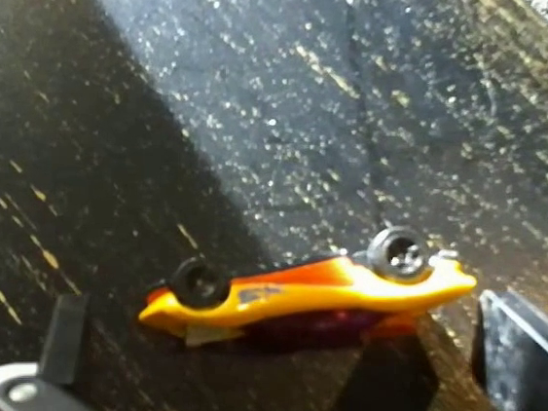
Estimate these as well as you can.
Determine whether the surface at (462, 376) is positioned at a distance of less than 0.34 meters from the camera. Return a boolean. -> True
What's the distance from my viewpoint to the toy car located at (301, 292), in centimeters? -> 15.6 centimeters
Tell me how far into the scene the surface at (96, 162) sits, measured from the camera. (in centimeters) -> 18.6 centimeters
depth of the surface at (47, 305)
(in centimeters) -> 17.2 centimeters
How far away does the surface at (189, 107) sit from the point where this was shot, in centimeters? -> 19.5 centimeters
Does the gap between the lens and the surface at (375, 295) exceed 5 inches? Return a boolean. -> True
